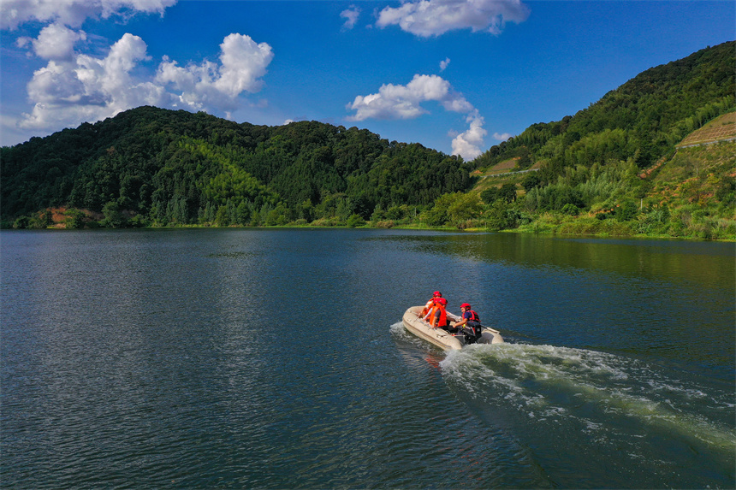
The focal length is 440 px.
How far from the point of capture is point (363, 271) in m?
38.3

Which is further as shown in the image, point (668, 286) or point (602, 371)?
point (668, 286)

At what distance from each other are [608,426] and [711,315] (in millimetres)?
15728

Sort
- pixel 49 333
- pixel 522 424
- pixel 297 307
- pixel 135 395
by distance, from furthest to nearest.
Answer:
pixel 297 307 → pixel 49 333 → pixel 135 395 → pixel 522 424

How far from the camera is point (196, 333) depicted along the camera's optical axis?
773 inches

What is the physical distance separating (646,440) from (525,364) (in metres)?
4.82

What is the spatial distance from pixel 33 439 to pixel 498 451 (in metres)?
11.1

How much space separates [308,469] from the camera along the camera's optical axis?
30.8 ft

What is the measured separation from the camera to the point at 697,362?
15.2 m

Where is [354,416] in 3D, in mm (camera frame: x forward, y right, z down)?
(11766, -357, 4609)

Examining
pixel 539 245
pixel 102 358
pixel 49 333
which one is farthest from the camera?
pixel 539 245

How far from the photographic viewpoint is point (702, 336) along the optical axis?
1828 centimetres

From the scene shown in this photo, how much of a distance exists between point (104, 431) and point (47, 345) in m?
9.50

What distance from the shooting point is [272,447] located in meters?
10.2

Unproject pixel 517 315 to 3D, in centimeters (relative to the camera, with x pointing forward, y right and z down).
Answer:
(2214, 757, 360)

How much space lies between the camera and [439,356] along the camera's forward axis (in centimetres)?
1656

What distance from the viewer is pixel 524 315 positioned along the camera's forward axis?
73.1ft

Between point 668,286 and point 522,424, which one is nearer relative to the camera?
point 522,424

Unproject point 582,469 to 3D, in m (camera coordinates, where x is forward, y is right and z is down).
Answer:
(9.30, 4.56, 4.77)

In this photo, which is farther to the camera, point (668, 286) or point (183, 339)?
point (668, 286)

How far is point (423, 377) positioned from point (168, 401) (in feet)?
25.7

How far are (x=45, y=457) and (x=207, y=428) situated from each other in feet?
11.3

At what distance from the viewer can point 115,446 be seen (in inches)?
404
